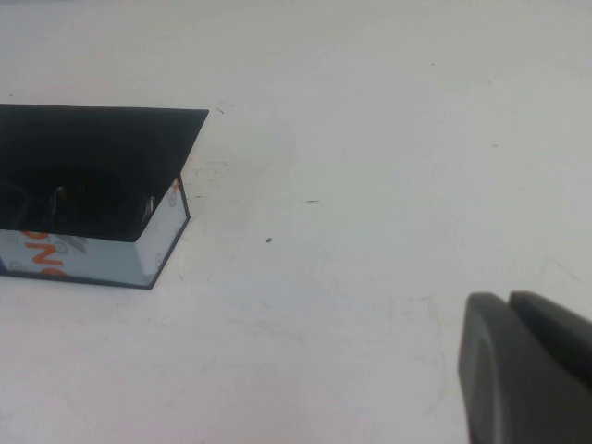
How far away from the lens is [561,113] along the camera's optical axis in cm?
44.1

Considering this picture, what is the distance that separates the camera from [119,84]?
1.766 ft

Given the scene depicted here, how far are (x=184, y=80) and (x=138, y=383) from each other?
33.9 cm

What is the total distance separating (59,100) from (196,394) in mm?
363

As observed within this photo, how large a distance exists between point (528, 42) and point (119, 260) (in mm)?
447

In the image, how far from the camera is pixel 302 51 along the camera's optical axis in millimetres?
568

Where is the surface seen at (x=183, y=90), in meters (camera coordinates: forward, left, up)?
(0.520, 0.097, 0.129)

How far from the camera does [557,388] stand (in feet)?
0.257

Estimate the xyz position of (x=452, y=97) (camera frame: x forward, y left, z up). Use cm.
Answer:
(47.3, -13.9, 11.1)

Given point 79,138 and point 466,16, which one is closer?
point 79,138

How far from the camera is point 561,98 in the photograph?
457mm

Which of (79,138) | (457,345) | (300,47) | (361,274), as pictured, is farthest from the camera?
(300,47)

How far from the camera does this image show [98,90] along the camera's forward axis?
0.531 m

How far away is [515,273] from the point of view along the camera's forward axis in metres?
0.314

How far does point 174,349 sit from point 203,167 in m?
0.168

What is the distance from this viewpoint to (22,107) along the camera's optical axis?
0.418 meters

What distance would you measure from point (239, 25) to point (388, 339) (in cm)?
46.6

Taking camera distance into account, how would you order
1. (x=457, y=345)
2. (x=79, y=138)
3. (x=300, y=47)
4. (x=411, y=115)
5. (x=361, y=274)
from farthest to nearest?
(x=300, y=47) → (x=411, y=115) → (x=79, y=138) → (x=361, y=274) → (x=457, y=345)

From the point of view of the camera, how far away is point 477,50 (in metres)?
0.538

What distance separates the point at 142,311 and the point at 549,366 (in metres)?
0.259

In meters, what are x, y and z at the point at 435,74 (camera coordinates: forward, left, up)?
(0.507, -0.133, 0.139)

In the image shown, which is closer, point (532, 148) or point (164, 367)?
point (164, 367)

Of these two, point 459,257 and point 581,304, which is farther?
point 459,257
